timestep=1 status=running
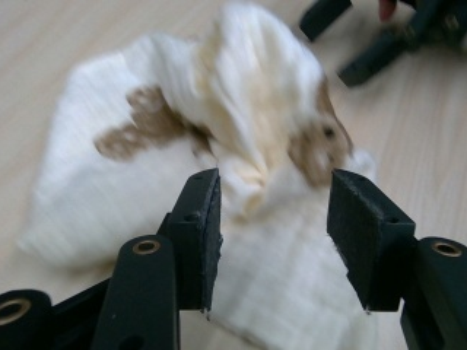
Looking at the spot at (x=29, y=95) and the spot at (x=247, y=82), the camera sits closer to the spot at (x=247, y=82).
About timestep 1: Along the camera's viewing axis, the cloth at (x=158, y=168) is 18.3 cm out.
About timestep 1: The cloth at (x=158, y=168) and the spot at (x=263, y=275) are 8.3 cm apart.
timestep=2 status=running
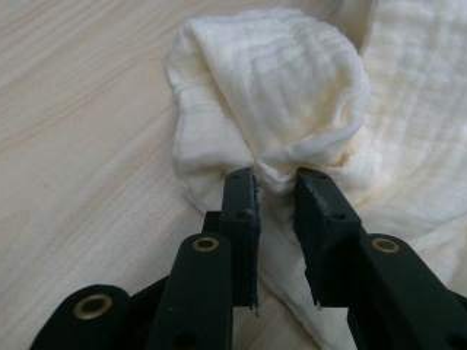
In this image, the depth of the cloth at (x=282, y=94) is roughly 9.5 cm.
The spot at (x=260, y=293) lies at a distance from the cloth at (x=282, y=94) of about 6.1 cm.
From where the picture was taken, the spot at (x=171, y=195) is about 12.1 cm away.
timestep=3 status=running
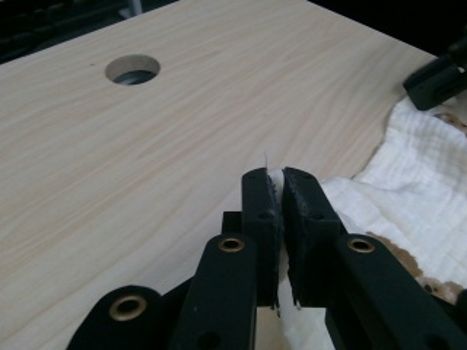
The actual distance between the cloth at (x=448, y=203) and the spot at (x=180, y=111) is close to 21.2 cm.
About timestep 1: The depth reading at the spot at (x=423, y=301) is 6.5 cm.
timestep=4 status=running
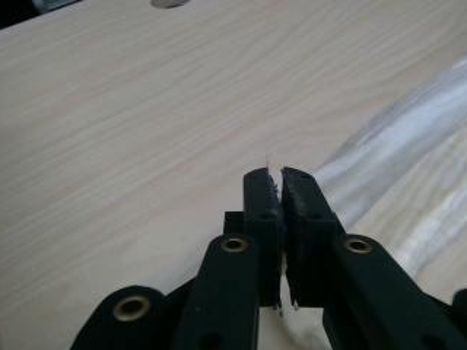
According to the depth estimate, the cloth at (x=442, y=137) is 20.4 cm from the camera.
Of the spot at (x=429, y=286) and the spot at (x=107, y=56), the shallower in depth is the spot at (x=429, y=286).
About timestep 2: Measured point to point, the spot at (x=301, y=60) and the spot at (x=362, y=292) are 6.7 cm apart.
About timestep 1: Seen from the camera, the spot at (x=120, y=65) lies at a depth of 22.0 cm.
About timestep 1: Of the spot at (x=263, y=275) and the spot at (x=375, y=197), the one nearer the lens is the spot at (x=375, y=197).
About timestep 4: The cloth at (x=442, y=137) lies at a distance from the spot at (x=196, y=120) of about 17.2 cm.
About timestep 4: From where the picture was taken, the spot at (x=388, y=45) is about 27.5 cm away.
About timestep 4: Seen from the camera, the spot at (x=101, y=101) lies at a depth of 26.6 cm.
